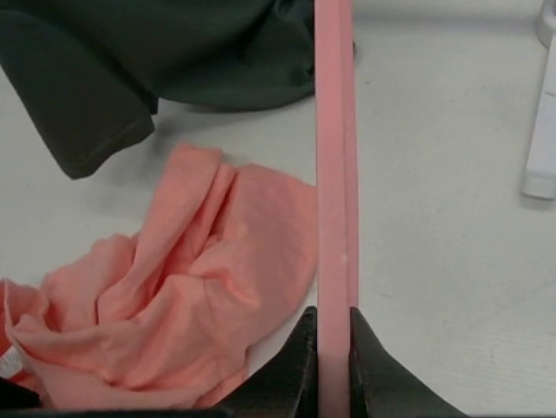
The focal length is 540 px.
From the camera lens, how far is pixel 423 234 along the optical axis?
456mm

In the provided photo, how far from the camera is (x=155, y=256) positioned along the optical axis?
44.5cm

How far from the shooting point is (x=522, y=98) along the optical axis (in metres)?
0.476

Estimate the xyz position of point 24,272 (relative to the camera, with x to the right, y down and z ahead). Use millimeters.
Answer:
(-259, 67, 581)

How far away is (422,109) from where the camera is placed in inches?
19.90

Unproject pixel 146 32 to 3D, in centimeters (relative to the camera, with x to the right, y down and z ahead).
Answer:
(-10.9, -14.8, 47.7)

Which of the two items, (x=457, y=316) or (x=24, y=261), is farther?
(x=24, y=261)

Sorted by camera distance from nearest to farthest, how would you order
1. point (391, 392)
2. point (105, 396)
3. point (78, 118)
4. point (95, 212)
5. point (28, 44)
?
point (391, 392) → point (105, 396) → point (28, 44) → point (78, 118) → point (95, 212)

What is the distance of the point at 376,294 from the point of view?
1.469ft

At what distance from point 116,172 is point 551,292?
443mm

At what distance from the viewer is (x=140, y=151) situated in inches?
23.45

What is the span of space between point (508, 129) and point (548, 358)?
20.3 cm

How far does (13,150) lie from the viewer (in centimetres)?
65.9

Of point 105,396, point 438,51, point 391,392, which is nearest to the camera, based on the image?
point 391,392

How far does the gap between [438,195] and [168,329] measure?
252mm

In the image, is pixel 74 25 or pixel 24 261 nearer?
pixel 74 25

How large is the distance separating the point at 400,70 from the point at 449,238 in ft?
0.602

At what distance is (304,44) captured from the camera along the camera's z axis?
0.550 metres

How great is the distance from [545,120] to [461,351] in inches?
8.20

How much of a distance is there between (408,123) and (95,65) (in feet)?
0.911

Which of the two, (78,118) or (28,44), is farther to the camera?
(78,118)

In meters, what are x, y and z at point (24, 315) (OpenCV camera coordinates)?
(-0.205, 0.087, 0.457)

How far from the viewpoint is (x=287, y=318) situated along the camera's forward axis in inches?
18.05
